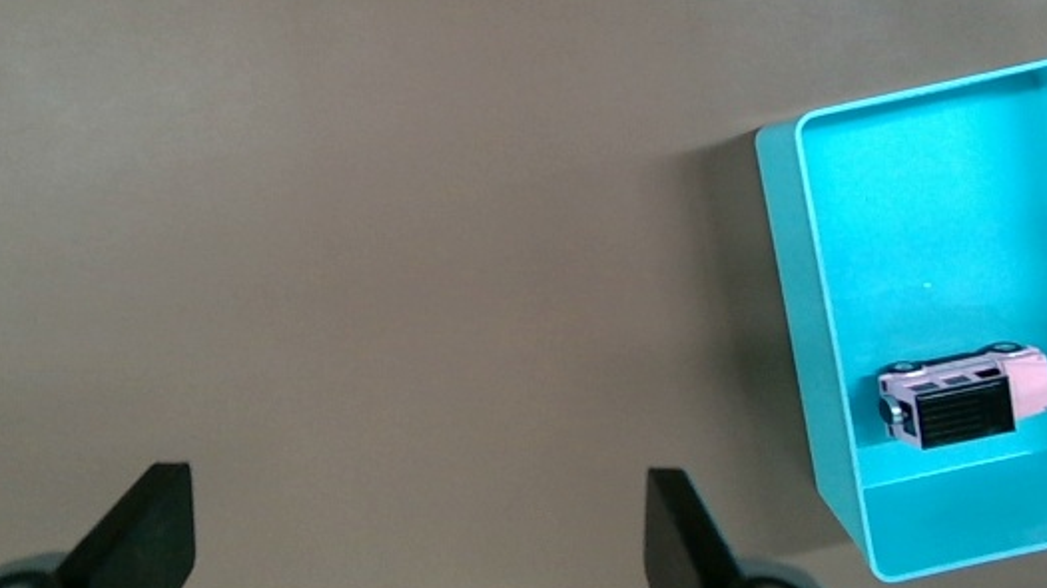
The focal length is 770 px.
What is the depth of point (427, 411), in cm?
60.5
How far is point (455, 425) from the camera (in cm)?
60.6
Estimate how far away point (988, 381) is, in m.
0.56
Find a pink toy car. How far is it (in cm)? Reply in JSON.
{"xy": [968, 391], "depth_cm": 55.9}
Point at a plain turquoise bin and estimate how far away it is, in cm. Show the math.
Pixel: (790, 303)
Opposite edges: (930, 86), (1015, 555)
Apparent size = sqrt((1015 - 930)^2 + (555 - 86)^2) = 477 px
Real size ≈ 33.9 cm
Distance from the camera = focal length * real size / apparent size = 770 * 33.9 / 477 = 54.7 cm
